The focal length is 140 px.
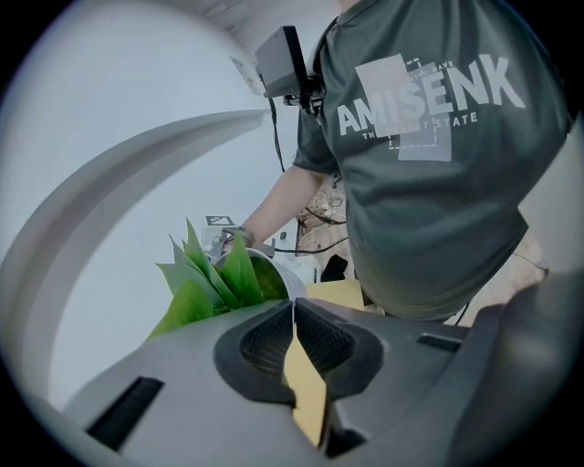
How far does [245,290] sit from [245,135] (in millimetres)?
1408

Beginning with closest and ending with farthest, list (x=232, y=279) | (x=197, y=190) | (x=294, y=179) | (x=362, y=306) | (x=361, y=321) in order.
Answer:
(x=361, y=321)
(x=232, y=279)
(x=294, y=179)
(x=362, y=306)
(x=197, y=190)

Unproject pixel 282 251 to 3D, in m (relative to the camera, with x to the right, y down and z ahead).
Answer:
(-0.092, 0.159, 1.209)

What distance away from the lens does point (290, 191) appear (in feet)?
1.10

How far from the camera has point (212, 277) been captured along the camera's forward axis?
0.346ft

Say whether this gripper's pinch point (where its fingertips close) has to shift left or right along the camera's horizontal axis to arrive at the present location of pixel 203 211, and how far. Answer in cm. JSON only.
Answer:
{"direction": "left", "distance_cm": 44.5}

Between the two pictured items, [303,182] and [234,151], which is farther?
[234,151]

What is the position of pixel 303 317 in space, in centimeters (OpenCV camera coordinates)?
(0.8, 6.2, 9.1)

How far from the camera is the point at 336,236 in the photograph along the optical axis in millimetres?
1530

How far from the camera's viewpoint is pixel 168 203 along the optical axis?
439 mm

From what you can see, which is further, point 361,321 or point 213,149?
point 213,149

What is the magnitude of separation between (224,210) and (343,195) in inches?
66.82

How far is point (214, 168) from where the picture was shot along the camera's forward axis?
70.6 centimetres

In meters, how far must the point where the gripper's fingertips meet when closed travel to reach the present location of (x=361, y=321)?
0.06

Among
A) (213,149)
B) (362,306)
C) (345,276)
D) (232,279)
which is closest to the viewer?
(232,279)

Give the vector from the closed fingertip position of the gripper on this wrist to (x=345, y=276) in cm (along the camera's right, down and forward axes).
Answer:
(48.1, 35.2, 109.5)

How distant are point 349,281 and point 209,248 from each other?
0.46 metres

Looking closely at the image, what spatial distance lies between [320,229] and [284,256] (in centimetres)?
72.6

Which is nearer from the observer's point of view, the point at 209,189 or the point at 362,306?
the point at 362,306

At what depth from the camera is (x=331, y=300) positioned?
45.5 cm

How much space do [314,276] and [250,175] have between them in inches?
38.49

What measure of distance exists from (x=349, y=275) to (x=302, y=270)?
459 millimetres

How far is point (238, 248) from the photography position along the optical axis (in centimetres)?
10.8

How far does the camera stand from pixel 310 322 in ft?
0.27

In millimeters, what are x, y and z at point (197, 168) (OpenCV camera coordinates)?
(-496, -341, 595)

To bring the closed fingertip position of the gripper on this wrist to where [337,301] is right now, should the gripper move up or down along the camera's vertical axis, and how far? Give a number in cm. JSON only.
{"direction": "down", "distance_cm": 18.7}

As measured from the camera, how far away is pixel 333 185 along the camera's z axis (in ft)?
7.11
